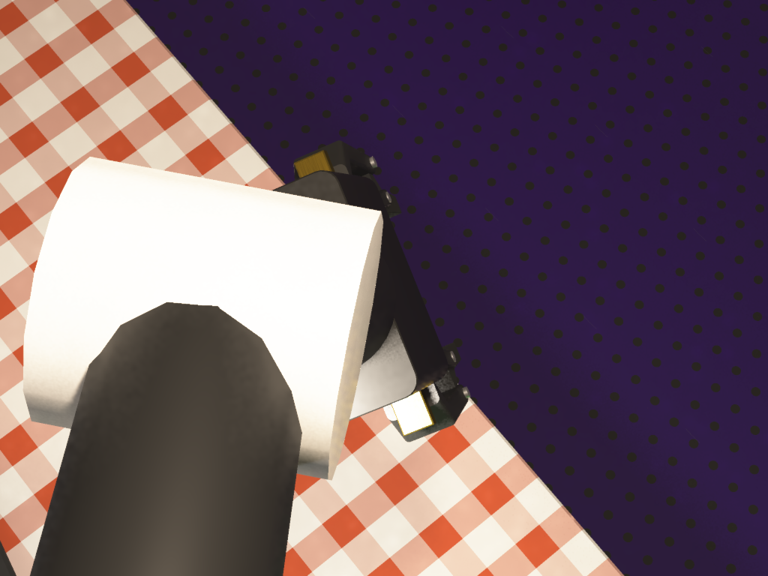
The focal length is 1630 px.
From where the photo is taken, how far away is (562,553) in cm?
98.2

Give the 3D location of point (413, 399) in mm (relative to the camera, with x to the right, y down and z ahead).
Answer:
(11, 40, 581)

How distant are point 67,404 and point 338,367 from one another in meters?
0.067

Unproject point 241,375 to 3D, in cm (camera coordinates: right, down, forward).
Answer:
(-3.2, 1.9, 36.0)

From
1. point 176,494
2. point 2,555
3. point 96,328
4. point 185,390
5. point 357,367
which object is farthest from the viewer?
point 2,555

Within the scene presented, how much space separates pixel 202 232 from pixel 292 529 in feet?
2.056

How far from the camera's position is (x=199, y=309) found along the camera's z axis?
1.216 feet

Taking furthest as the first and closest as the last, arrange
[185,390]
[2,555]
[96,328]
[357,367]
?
[2,555]
[357,367]
[96,328]
[185,390]

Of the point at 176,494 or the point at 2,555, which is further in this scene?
the point at 2,555

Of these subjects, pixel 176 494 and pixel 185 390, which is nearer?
pixel 176 494

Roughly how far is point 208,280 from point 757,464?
1.674m

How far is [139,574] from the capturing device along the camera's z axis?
0.314 m

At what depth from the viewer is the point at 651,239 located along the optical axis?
81.15 inches

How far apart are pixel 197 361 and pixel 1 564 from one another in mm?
648

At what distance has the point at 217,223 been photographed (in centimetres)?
38.2

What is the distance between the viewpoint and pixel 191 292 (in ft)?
1.223

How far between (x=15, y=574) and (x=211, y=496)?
0.672 meters

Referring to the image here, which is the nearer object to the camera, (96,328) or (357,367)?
(96,328)

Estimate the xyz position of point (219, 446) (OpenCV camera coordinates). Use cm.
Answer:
(-3.5, 3.3, 34.3)

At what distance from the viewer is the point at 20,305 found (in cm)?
103.3

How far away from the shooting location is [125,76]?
1.092 m

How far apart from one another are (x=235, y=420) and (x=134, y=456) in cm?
2.5

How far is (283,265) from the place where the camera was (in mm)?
375
